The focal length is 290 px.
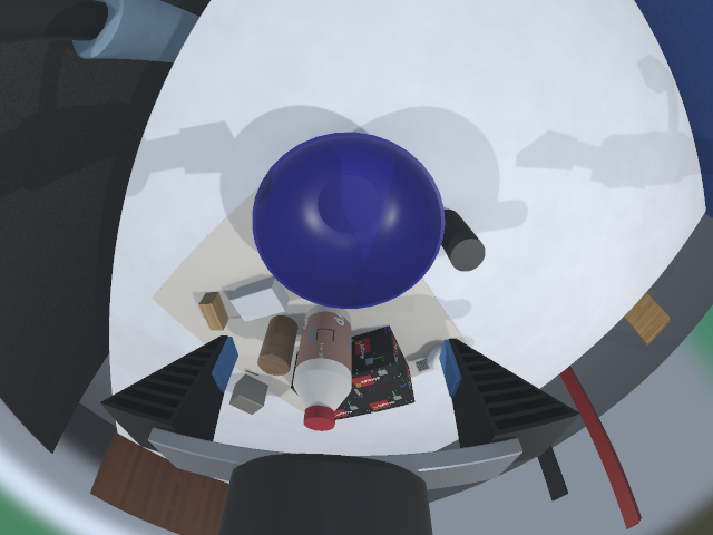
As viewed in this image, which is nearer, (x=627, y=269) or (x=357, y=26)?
(x=357, y=26)

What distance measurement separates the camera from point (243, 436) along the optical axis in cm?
57.6

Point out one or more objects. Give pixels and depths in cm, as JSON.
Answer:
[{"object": "bottle", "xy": [323, 365], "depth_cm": 27.4}, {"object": "box", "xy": [375, 376], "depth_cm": 33.2}, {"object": "bulb", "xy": [430, 360], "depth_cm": 38.0}, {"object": "bowl", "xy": [348, 220], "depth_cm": 29.3}, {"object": "block", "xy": [260, 299], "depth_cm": 31.8}, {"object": "cylinder", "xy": [461, 243], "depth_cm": 23.6}]

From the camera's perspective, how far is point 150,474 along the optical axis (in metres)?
0.685

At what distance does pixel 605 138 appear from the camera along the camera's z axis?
0.236 m

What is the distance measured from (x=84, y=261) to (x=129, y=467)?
767mm

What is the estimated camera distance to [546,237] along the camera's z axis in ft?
1.016

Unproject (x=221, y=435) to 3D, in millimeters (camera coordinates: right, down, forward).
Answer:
(-334, 413, 583)

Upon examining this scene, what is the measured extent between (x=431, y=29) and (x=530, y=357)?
50.0cm

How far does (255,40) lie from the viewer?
199mm

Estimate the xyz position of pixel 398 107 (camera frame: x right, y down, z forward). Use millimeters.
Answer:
(38, -147, 238)

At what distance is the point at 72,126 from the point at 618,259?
885 millimetres

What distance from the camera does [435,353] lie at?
37.7 cm

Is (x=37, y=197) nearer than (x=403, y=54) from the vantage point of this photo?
No

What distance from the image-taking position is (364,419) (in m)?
0.514

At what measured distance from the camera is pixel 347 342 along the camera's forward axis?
1.045 ft

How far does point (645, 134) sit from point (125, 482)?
1.569 meters

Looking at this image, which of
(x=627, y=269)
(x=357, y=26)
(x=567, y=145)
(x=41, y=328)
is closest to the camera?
(x=357, y=26)
